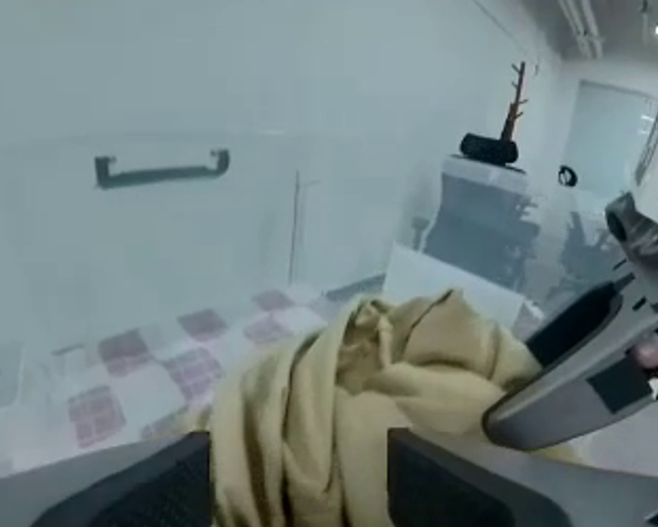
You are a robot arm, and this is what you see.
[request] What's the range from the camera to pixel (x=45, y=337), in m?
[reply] 0.330 meters
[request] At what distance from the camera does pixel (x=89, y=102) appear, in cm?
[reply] 73.8 centimeters
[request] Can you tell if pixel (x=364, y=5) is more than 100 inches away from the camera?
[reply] nope
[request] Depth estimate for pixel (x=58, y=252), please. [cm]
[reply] 30.9 centimeters
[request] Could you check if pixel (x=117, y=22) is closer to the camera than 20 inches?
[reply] nope
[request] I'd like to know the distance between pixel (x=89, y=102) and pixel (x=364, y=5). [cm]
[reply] 134.1 centimeters
